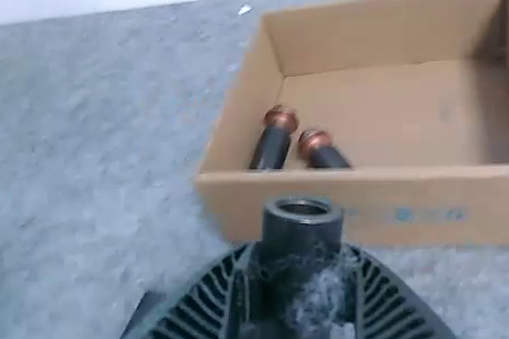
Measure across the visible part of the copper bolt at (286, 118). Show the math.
Actual size ≈ 2.0 cm
Opposite edges: (266, 112), (298, 122)
Size in the image = √((298 − 266)² + (122 − 112)²) = 34 px
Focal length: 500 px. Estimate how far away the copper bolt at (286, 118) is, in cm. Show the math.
Distance = focal length × actual size ÷ size in the image = 500 × 2.0 ÷ 34 = 29.4 cm
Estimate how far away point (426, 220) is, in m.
0.221
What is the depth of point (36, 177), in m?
0.336
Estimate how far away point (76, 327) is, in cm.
24.5
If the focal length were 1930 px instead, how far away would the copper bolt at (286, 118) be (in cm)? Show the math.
Distance = focal length × actual size ÷ size in the image = 1930 × 2.0 ÷ 34 = 113.5 cm
